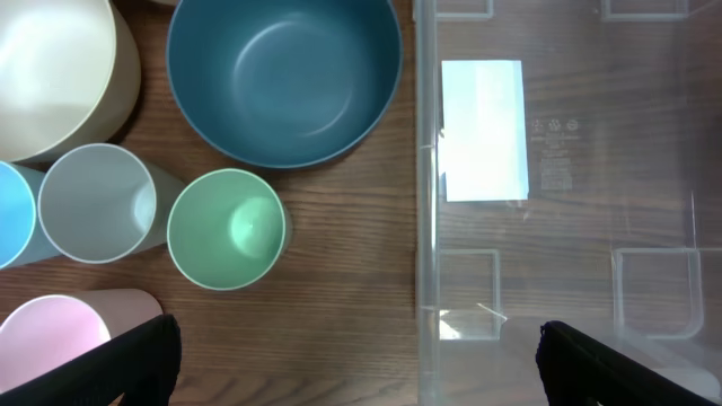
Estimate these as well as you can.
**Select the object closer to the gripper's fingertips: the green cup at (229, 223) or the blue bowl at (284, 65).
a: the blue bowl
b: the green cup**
b

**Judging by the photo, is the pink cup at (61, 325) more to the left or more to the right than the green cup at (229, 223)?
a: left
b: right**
a

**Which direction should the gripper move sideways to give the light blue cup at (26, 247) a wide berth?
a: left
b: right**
b

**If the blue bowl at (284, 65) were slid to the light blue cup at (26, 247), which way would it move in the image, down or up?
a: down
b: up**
a

